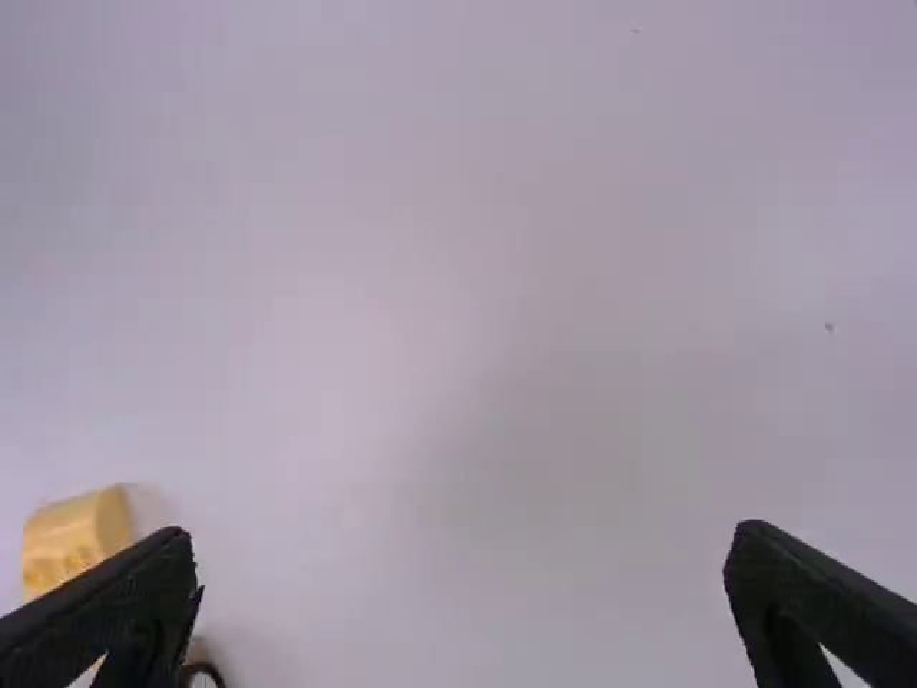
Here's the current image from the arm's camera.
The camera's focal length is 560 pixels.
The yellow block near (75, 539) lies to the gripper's left.
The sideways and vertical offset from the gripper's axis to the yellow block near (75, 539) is 14.2cm left and 7.9cm down.
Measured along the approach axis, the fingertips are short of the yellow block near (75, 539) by 8.2cm.
